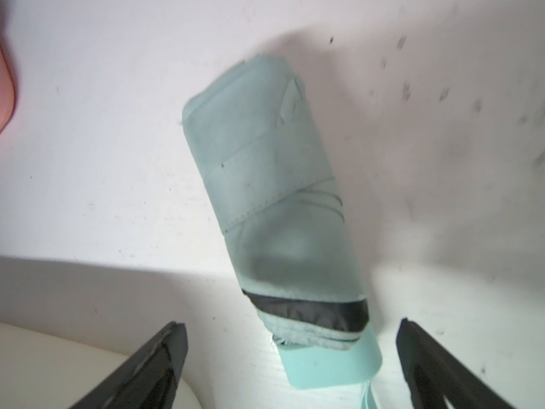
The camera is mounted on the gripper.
Query: Judge whether the point at 464,125 lies more than 0.2 meters away from the camera.
Result: no
Query: Distance of the point at 543,368 from the lens? Reply in plain English.
Result: Its depth is about 0.099 meters.
Query: Can you tell how far the point at 154,256 is from the camera? Reply in plain English.
Result: The depth is 0.189 meters.
Query: Camera-to-point at 195,60 range? Reply in plain English.
Result: Maybe 0.166 meters.
Query: farther from camera: the point at 331,81 or the point at 72,330? Reply in plain English.
Result: The point at 72,330 is the more distant one.
Query: The point at 71,216 is less than 0.1 meters from camera, true?
Result: no
